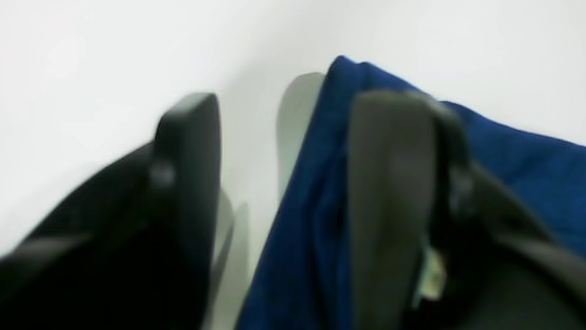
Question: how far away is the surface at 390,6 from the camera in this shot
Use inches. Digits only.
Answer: 7.2

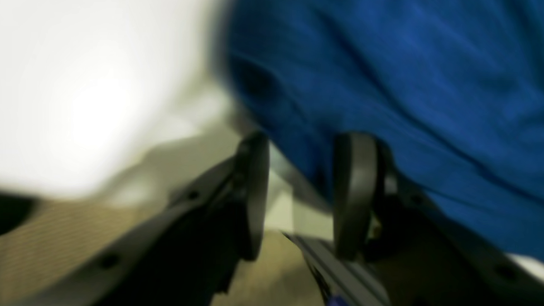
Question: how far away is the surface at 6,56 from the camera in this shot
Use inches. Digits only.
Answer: 3.9

